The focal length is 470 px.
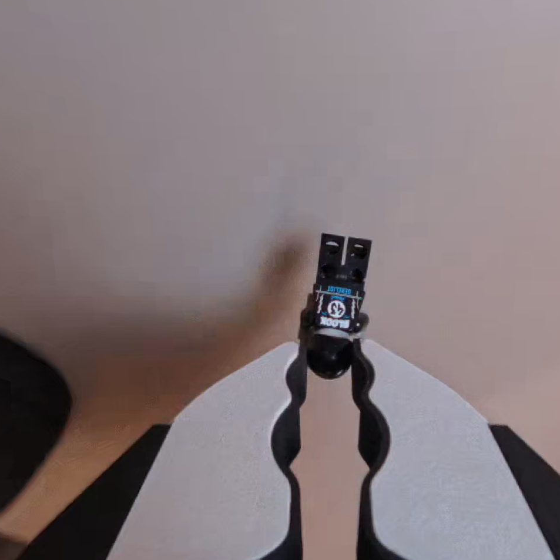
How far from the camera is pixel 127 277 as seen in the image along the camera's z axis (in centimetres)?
20.0

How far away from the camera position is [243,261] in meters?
0.192

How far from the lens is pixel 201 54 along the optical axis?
156mm

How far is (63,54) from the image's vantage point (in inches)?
6.27

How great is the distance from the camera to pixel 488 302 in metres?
0.194

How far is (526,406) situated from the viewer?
0.229 metres

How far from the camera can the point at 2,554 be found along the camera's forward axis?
202.9cm

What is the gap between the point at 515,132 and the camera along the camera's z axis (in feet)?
0.519

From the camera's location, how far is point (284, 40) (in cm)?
15.1
